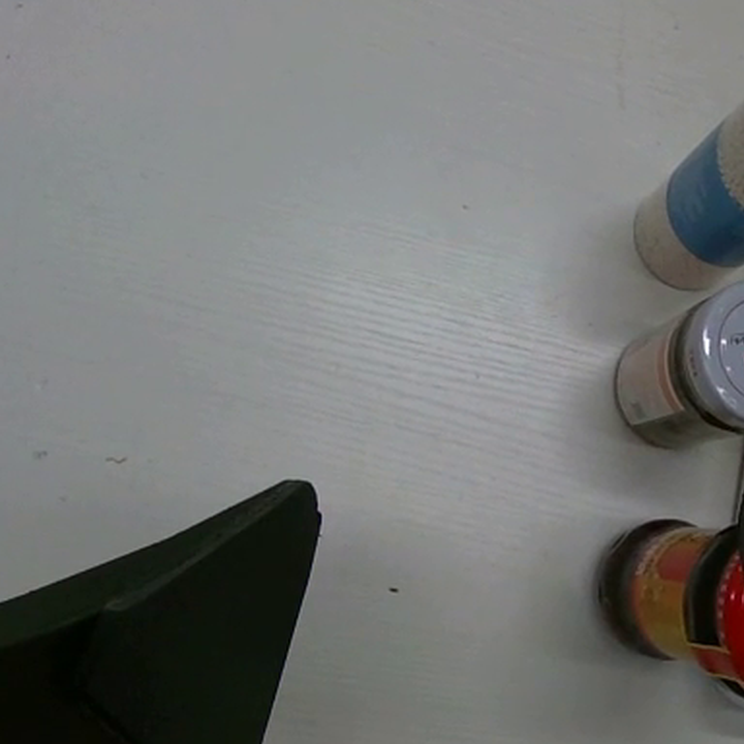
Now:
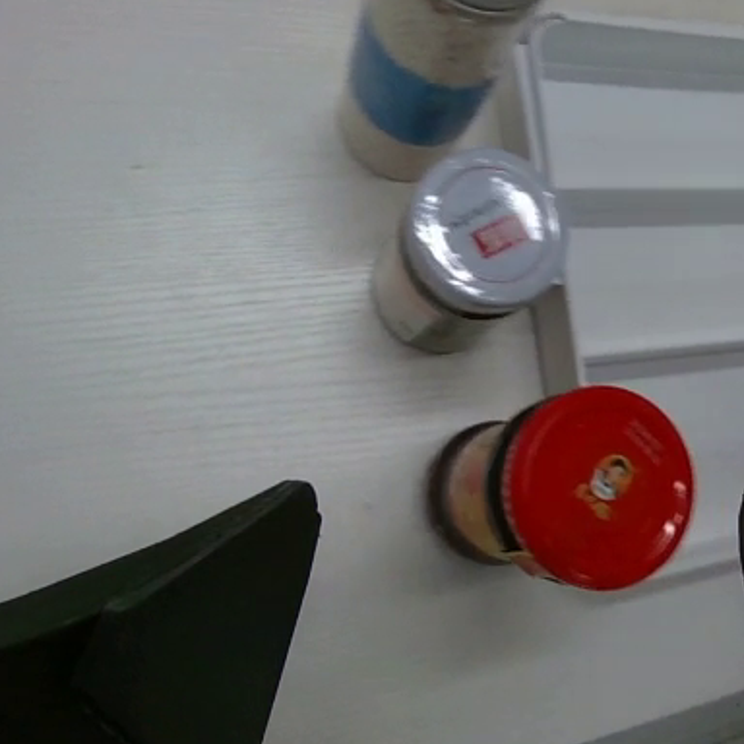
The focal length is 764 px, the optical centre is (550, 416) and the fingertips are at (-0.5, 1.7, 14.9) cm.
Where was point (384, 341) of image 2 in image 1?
[610, 417]
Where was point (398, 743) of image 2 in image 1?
out of view
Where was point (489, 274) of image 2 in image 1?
out of view
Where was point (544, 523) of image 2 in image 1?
out of view
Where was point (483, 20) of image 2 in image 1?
out of view
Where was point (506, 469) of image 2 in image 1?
[729, 567]
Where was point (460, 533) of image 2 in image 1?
[632, 611]
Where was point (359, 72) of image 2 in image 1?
[679, 186]
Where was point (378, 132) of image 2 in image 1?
[674, 239]
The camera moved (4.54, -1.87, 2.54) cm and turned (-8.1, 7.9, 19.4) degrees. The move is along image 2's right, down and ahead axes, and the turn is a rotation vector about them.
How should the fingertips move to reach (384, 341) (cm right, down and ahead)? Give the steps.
Match in image 1: (610, 417)
Lens distortion: small
With the camera's turn undone = (610, 417) rotated by (8.1, -7.9, -19.4) degrees = (485, 308)
Parallax in x = 485 - 384 = 101 px
Pixels from centre = 485 - 550 = -65 px
Depth = (focal length · move right - pixels from centre · move ahead) / parallax = (764 · 4.54 - (-65) · 2.54) / 101 = (3468.56 - (-165.1)) / 101 = 3633.66 / 101 = 36.0 cm
Right of the camera = (x - centre x) · depth / focal length = (384 - 550) · 36.0 / 764 = -7.8 cm
Down from the camera = (y - centre y) · depth / focal length = (341 - 416) · 36.0 / 764 = -3.5 cm
From the fingertips = (right, down, depth) - fingertips = (-7.8, -3.5, 36.0) - (-0.5, 1.7, 14.9) = (-7.3, -5.2, 21.1) cm
Between the fingers? no
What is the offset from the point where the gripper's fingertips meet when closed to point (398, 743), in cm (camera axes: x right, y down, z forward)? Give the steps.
Match in image 1: out of view, so can't triangulate
Depth ≈ 34.0 cm
Right of the camera ≈ -6.9 cm
Down from the camera ≈ 14.7 cm
From the fingertips = (right, down, depth) - fingertips = (-6.9, 14.7, 34.0) - (-0.5, 1.7, 14.9) = (-6.4, 13.0, 19.1) cm
Between the fingers? no
